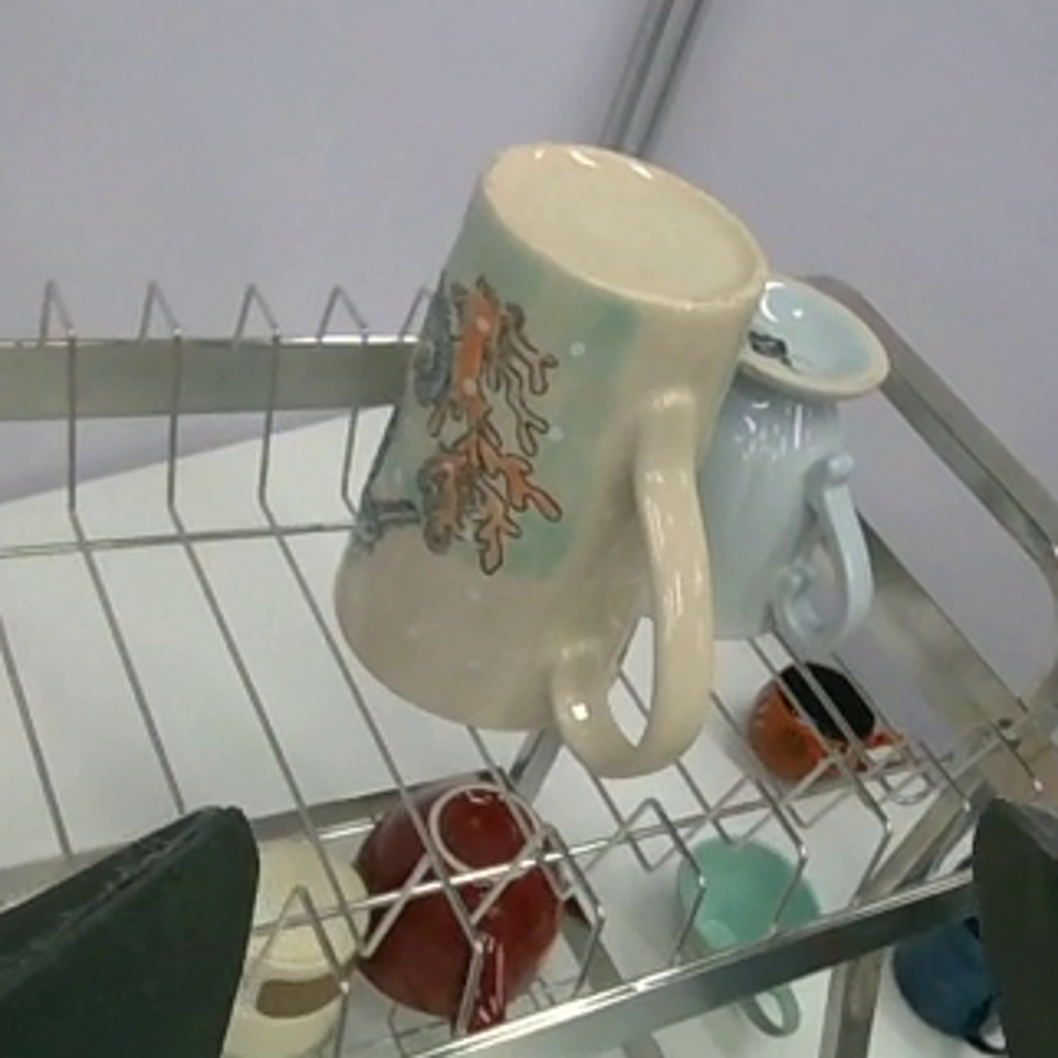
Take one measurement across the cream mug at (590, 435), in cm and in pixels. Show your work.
Physical size ≈ 15.5 cm
Edges: (493, 726), (676, 178)
Size in pixels = √((676 − 493)² + (726 − 178)²) = 578 px
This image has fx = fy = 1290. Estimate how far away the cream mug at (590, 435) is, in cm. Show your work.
Depth = focal length × physical size / size in pixels = 1290 × 15.5 / 578 = 34.6 cm
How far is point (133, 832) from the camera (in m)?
0.695
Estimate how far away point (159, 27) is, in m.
0.680
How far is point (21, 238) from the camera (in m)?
0.713
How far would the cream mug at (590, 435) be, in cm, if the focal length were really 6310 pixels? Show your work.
Depth = focal length × physical size / size in pixels = 6310 × 15.5 / 578 = 169.2 cm
